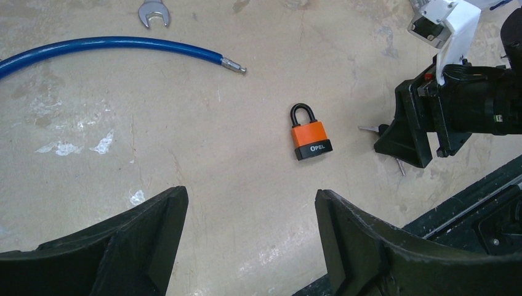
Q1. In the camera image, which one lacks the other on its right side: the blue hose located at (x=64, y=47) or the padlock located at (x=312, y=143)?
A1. The padlock

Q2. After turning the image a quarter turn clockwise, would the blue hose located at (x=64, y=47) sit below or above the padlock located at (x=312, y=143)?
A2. Above

